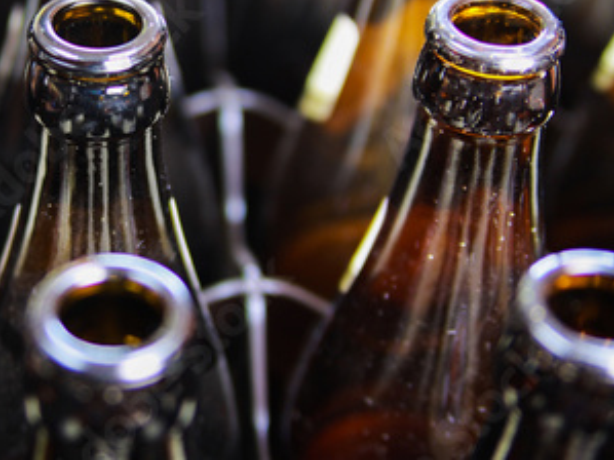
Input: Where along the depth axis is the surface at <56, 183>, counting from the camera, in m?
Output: 0.32
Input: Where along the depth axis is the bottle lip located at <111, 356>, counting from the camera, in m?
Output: 0.25
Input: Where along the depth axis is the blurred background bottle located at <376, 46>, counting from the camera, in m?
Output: 0.40
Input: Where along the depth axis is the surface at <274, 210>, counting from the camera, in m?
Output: 0.44
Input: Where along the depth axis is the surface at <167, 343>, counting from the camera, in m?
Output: 0.25
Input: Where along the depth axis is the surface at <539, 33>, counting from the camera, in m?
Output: 0.30
